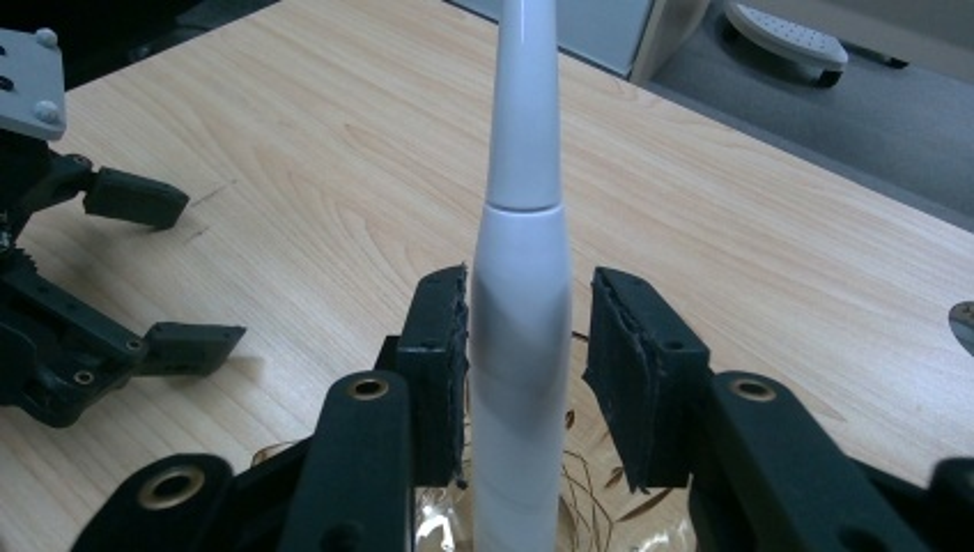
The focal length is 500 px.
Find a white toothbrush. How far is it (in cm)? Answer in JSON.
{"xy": [522, 323], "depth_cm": 9.0}
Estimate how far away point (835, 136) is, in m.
1.310
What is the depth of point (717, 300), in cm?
27.0
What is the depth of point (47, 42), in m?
0.165
